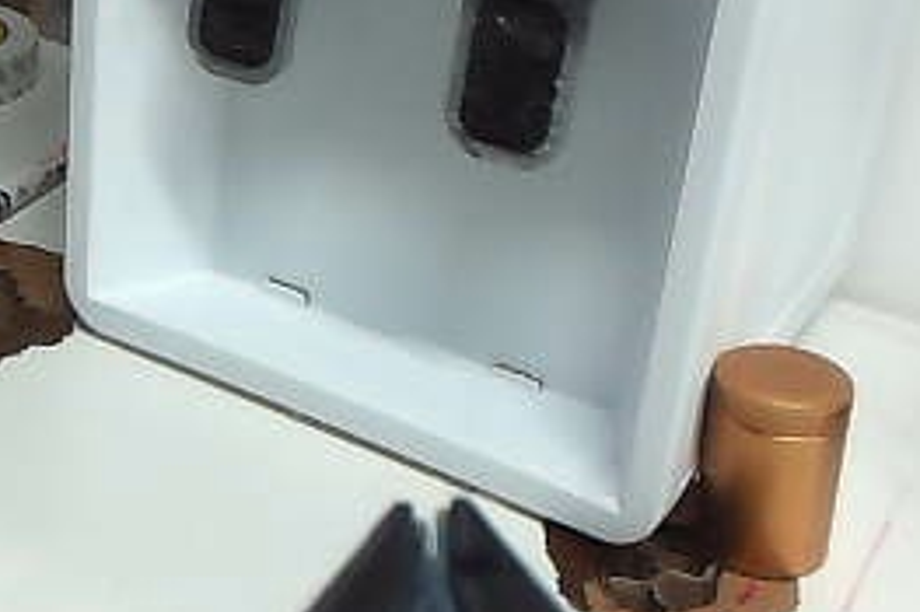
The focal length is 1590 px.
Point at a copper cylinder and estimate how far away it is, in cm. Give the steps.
Location: (774, 442)
Edge pixels: (750, 575), (788, 348)
Size in the image = sqrt((788 - 750)^2 + (575 - 348)^2) = 230 px
Actual size: about 7.8 cm
Depth = focal length * actual size / size in the image = 1590 * 7.8 / 230 = 53.9 cm
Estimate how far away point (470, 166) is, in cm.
56.5
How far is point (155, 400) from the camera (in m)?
0.59
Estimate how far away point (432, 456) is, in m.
0.56
